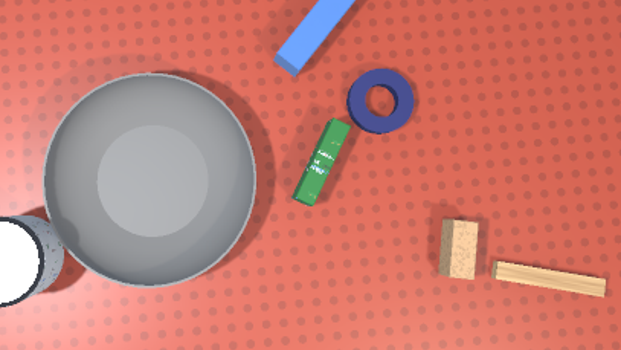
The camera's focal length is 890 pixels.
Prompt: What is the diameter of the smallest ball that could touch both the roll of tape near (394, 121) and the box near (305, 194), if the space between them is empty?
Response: 0.5in

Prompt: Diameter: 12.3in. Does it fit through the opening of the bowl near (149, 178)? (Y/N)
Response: N

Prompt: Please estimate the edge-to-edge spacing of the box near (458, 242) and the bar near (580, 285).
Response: 1.1in

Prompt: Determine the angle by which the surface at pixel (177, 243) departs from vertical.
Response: 59 degrees

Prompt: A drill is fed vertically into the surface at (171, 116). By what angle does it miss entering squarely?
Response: 31 degrees

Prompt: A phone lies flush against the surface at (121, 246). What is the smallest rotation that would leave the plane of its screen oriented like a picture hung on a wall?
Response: 56 degrees

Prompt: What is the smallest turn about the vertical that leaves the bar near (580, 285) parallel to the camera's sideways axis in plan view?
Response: 9 degrees

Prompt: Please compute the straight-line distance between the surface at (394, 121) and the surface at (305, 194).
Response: 4.5in

